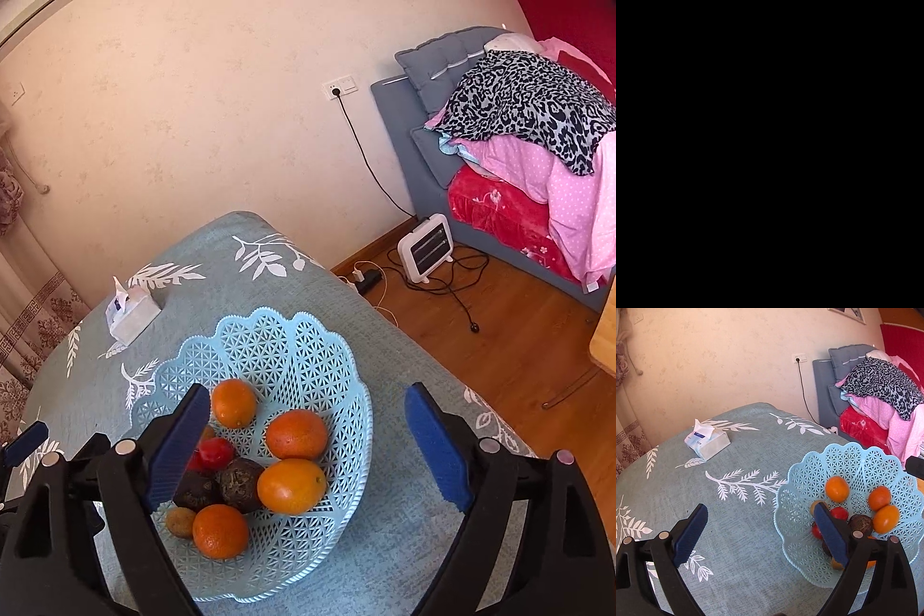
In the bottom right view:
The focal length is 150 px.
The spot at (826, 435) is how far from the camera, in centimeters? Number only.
33.1
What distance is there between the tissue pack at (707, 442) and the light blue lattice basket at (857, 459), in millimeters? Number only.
333
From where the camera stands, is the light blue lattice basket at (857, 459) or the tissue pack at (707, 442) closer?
light blue lattice basket
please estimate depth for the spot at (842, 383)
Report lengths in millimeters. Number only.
1169
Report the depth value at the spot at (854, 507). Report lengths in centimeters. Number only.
18.8
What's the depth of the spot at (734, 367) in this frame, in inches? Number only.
37.8
